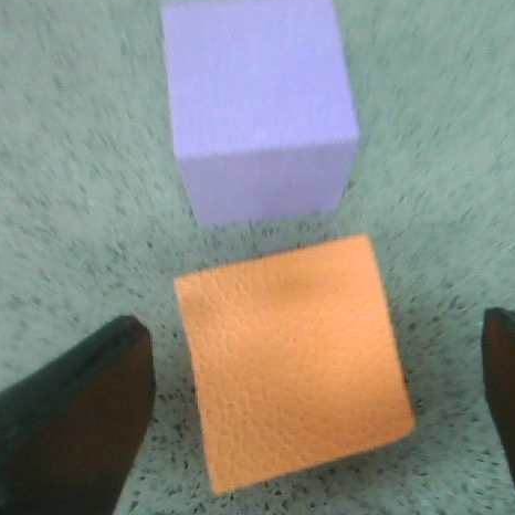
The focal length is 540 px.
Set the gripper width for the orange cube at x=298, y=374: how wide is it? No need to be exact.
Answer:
6 cm
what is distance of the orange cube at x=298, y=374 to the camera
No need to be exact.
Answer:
15 cm
